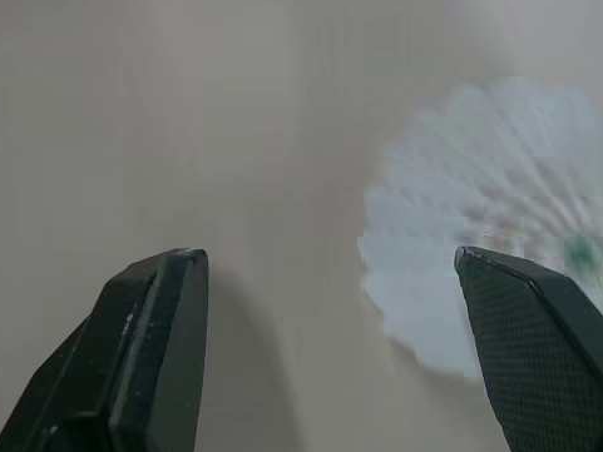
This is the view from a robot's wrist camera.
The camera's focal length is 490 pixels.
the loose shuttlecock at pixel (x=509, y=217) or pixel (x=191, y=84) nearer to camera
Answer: pixel (x=191, y=84)
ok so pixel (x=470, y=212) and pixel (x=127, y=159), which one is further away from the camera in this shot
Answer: pixel (x=470, y=212)
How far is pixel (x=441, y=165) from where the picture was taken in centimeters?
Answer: 12.8
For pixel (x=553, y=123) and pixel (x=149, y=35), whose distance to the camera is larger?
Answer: pixel (x=553, y=123)
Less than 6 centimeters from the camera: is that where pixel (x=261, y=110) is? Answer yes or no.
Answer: No
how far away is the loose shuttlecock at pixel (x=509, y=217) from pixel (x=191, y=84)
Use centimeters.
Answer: 8.8
